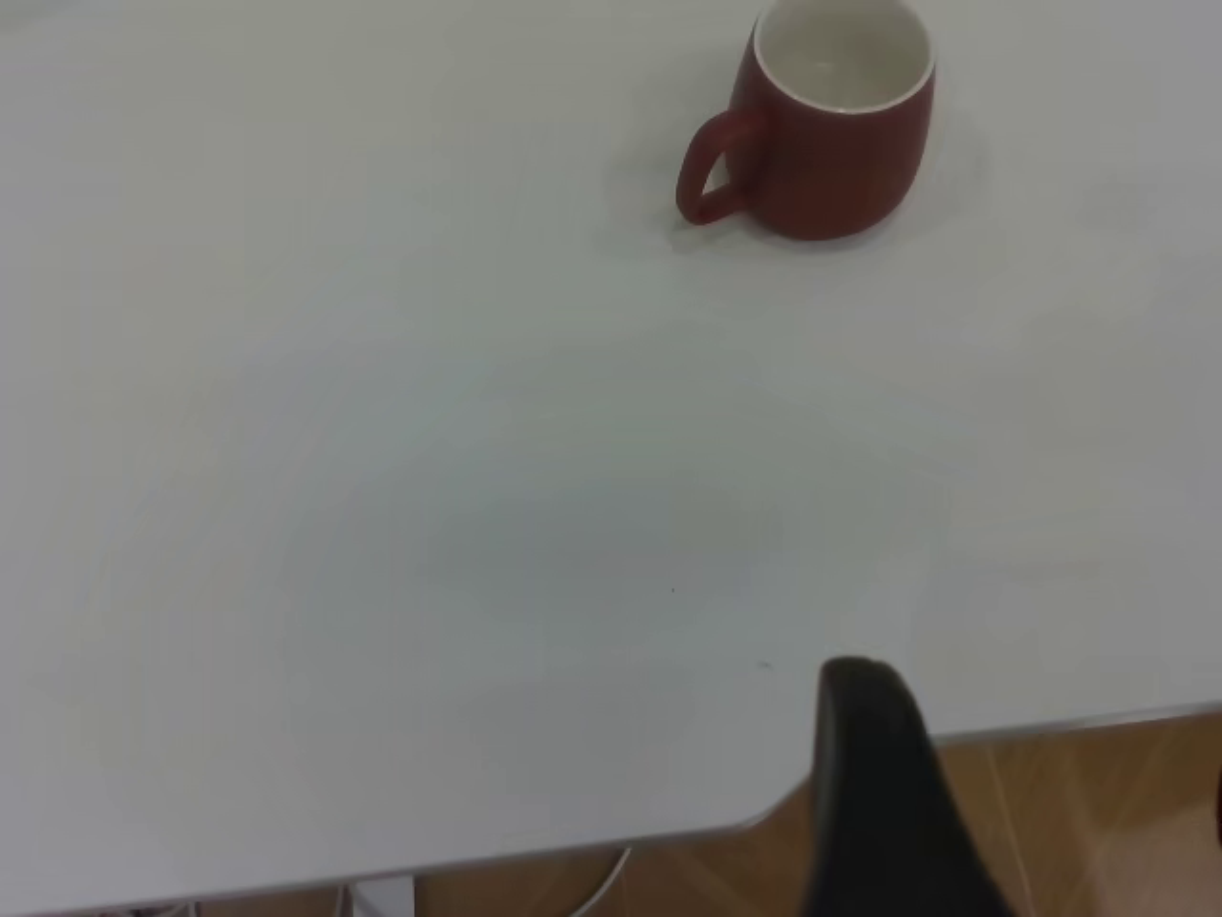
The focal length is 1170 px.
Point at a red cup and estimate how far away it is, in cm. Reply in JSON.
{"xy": [821, 132], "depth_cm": 49.8}
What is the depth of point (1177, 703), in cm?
46.6
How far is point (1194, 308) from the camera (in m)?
0.543
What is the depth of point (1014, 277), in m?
0.550
